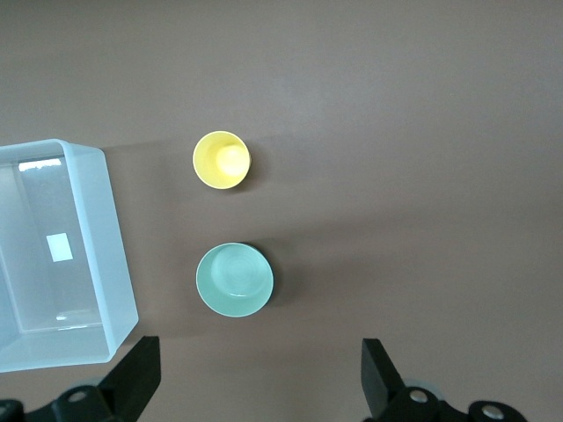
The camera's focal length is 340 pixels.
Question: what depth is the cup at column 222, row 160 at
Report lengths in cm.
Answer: Somewhere near 52.5 cm.

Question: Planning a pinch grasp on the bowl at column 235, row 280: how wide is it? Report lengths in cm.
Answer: My estimate is 12.6 cm.

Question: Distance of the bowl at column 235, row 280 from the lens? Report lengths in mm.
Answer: Roughly 571 mm.

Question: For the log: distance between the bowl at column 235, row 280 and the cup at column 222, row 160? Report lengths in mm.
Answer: approx 199 mm

